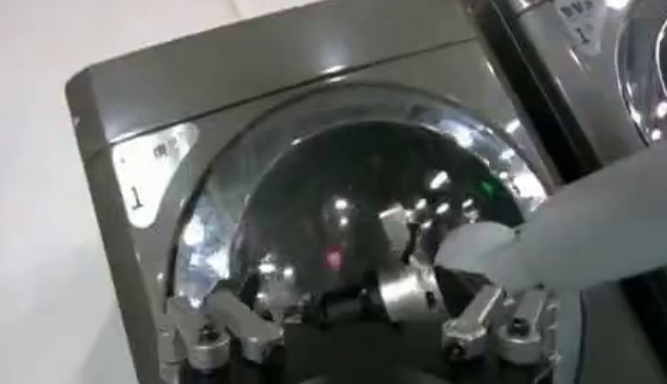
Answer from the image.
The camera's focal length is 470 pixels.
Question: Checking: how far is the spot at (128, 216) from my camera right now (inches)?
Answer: Around 25.9 inches.

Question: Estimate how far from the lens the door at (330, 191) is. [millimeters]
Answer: Around 717 millimeters.

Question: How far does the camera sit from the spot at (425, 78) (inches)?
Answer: It's about 30.9 inches away.

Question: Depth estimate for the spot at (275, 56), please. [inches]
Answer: That's 29.3 inches.

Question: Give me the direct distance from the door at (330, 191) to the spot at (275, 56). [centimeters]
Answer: Around 23.6 centimeters.

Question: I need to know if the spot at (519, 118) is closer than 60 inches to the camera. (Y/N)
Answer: Y.

